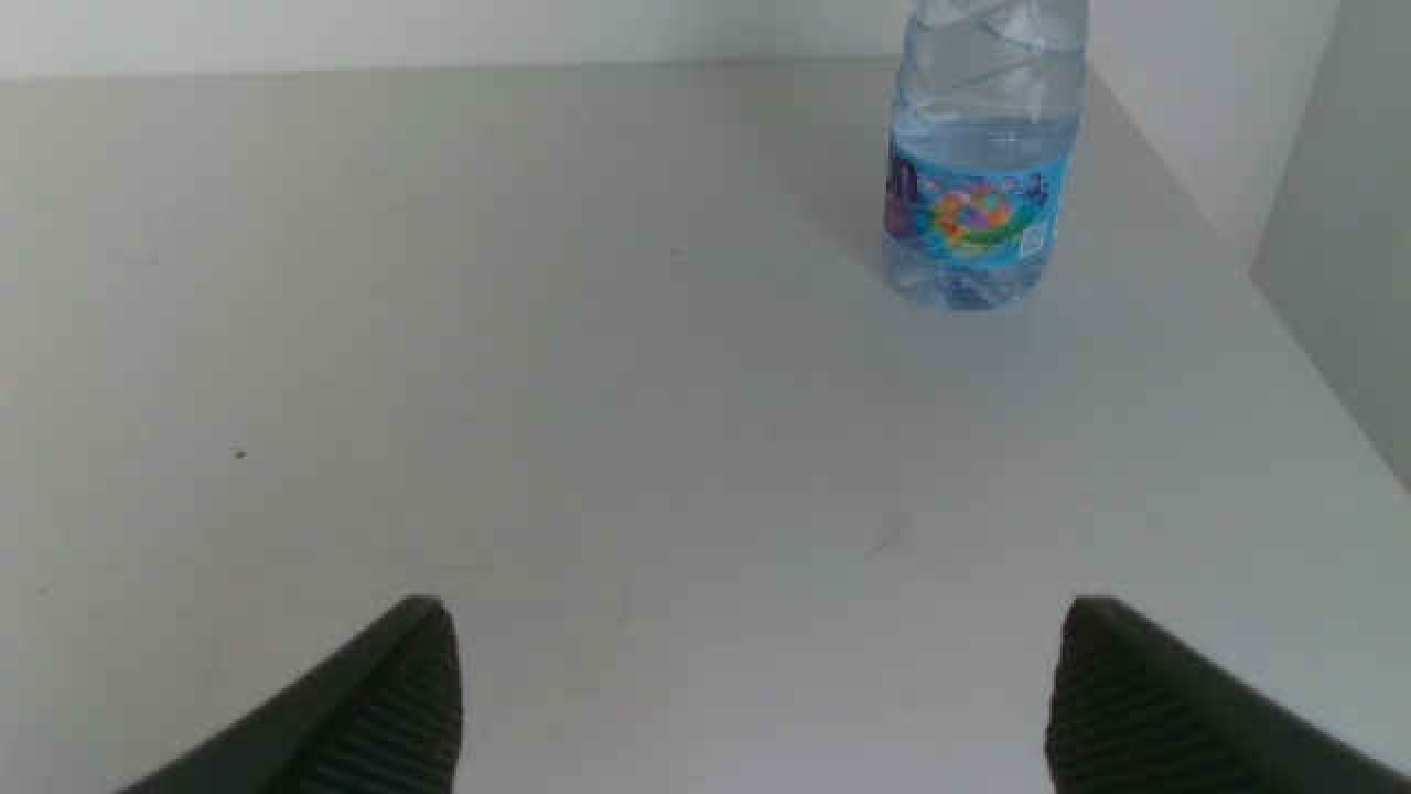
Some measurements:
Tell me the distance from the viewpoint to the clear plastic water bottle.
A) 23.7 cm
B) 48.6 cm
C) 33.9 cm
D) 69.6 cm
C
